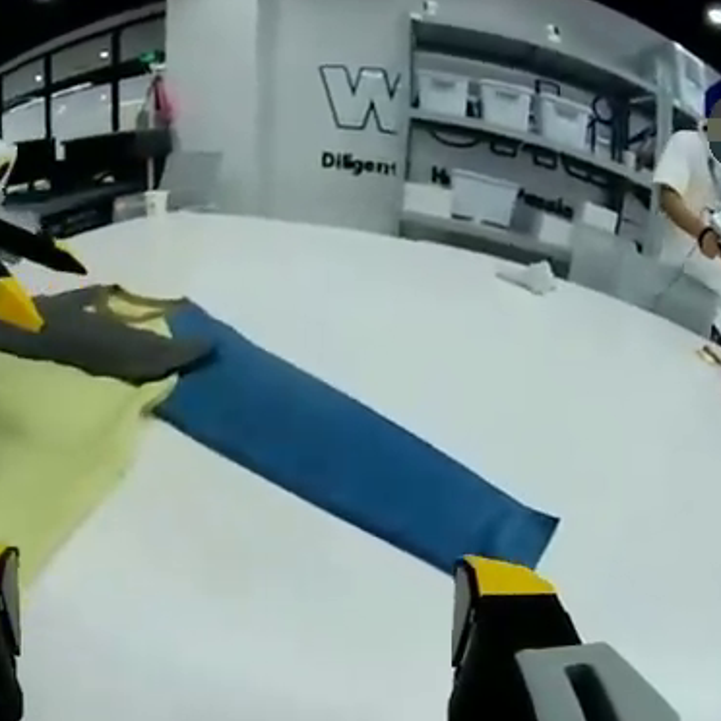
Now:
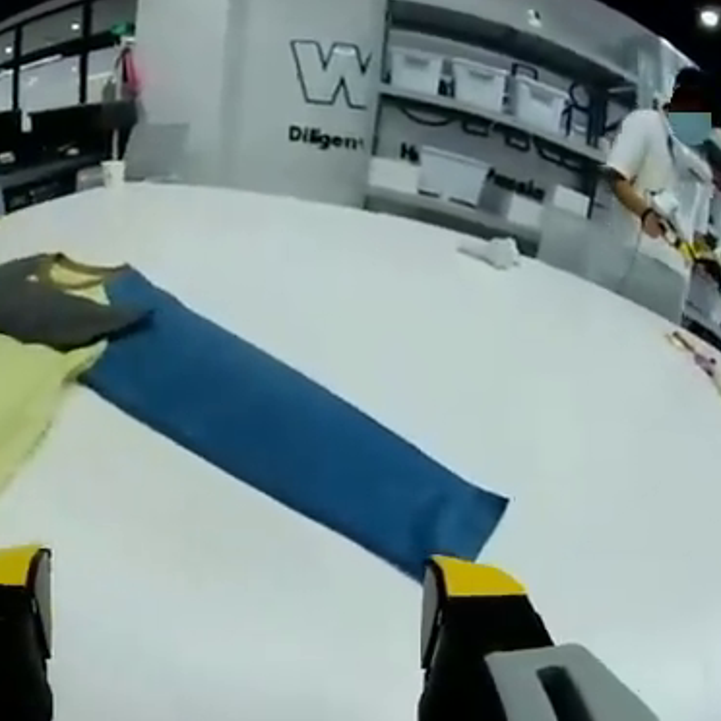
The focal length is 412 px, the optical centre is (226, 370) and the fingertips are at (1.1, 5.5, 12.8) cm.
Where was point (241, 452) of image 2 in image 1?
[315, 480]
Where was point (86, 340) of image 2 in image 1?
[159, 374]
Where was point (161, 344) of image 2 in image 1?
[230, 377]
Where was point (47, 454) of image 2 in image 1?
[130, 485]
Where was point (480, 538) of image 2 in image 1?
[533, 556]
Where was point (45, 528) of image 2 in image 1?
[118, 553]
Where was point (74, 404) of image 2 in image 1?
[153, 436]
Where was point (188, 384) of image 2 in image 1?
[261, 417]
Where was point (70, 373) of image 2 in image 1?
[145, 406]
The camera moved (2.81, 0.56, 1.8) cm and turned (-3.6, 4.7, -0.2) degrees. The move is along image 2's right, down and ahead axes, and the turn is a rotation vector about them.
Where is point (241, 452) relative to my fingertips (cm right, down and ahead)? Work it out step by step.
Match in image 1: (315, 480)
Lens distortion: too large to triangulate
Depth ≈ 25.4 cm
Right of the camera = (x - centre x) * depth / focal length = (241 - 226) * 25.4 / 412 = 0.9 cm
Down from the camera = (y - centre y) * depth / focal length = (452 - 370) * 25.4 / 412 = 5.1 cm
From the fingertips = (right, down, depth) - fingertips = (0.9, 5.1, 25.4) - (1.1, 5.5, 12.8) = (-0.2, -0.4, 12.6) cm
Would the fingertips close on that exact spot? no
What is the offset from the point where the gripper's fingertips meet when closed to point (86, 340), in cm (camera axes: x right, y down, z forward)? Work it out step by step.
Match in image 1: (159, 374)
Lens distortion: too large to triangulate
Depth ≈ 34.1 cm
Right of the camera ≈ -12.1 cm
Down from the camera ≈ -2.7 cm
From the fingertips = (right, down, depth) - fingertips = (-12.1, -2.7, 34.1) - (1.1, 5.5, 12.8) = (-13.2, -8.2, 21.3) cm
Would the fingertips close on that exact spot? no
